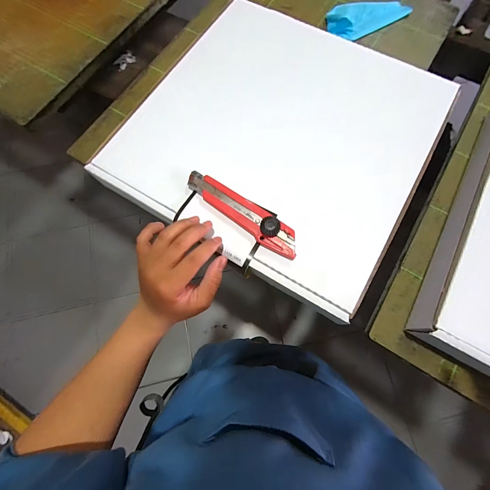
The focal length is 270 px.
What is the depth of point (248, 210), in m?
0.29
